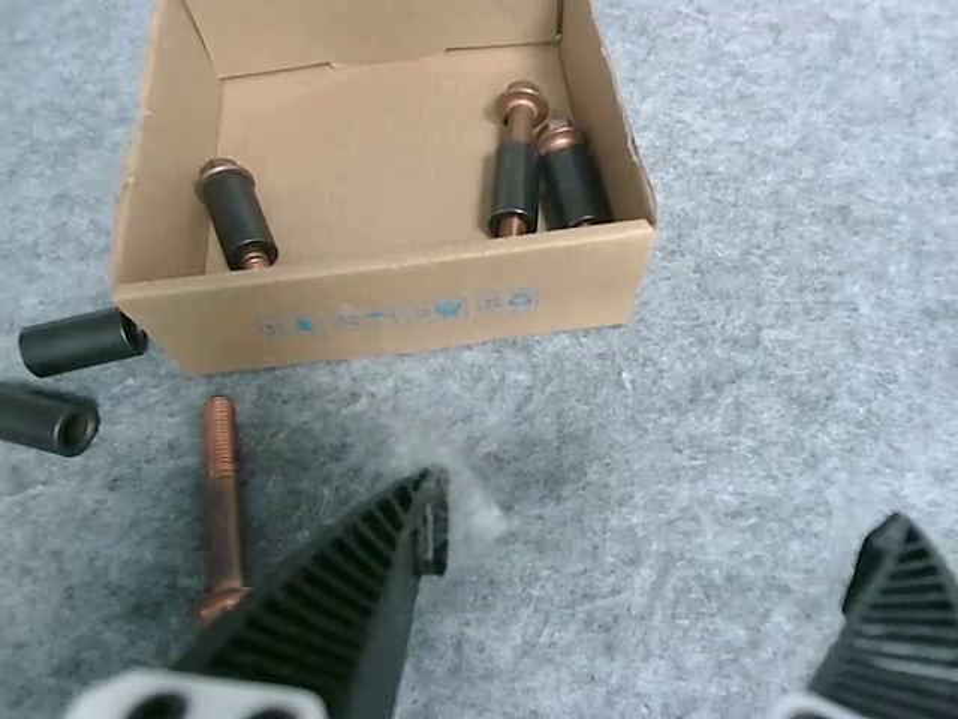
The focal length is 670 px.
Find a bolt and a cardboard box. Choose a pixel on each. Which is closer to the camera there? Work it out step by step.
Bolt: at (228, 587), depth ≈ 19.0 cm
Cardboard box: at (354, 104), depth ≈ 28.7 cm
Depths: 19.0 < 28.7
Closer to the camera: bolt
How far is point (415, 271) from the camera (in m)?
0.192
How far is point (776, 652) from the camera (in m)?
0.184
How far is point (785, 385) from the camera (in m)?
0.222
